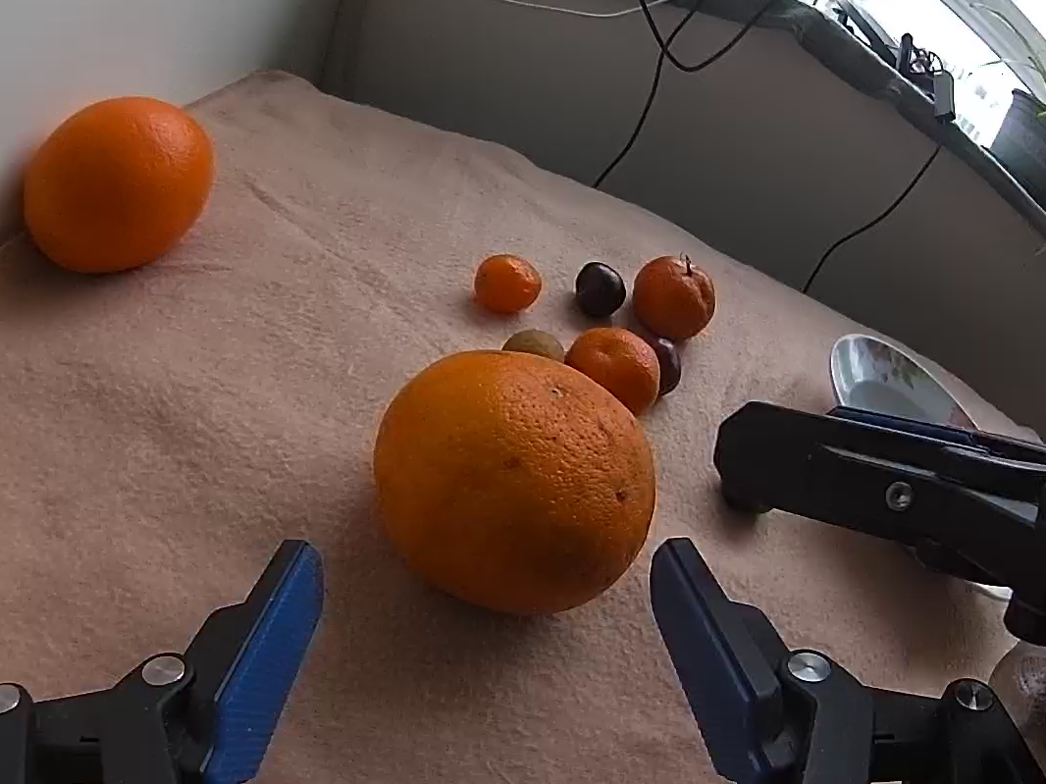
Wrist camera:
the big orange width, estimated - 7.0 centimetres
